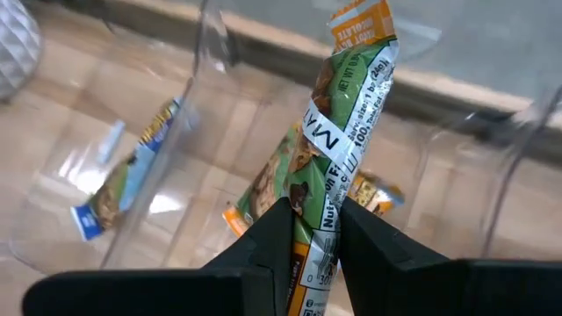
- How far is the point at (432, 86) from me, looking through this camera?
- 226 mm
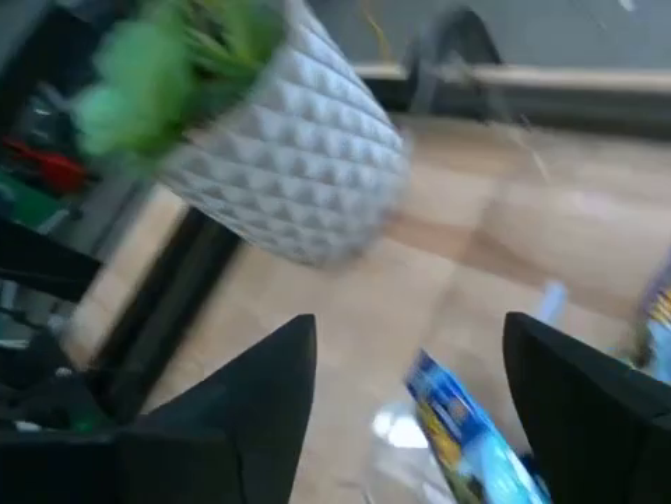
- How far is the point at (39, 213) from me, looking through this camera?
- 2702 mm
